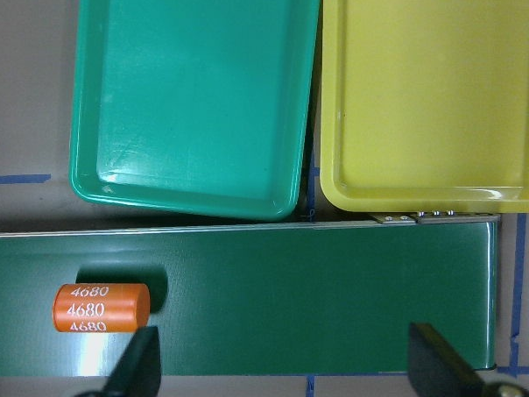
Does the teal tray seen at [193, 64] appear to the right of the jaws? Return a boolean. False
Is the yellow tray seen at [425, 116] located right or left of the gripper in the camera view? Right
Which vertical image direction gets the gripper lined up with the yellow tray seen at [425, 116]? Up
